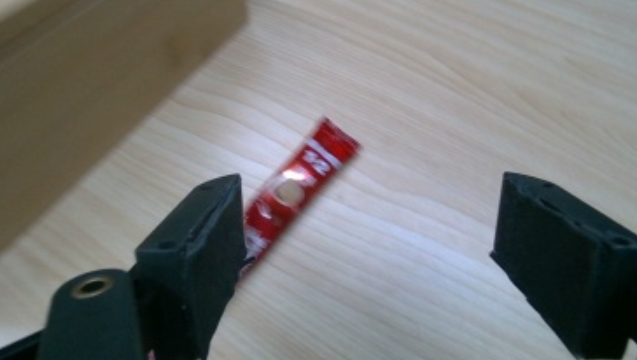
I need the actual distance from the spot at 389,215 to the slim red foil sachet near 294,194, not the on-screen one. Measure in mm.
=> 51 millimetres
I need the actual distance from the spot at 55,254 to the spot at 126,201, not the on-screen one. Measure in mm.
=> 38 millimetres
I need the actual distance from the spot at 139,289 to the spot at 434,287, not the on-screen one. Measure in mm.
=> 145 millimetres
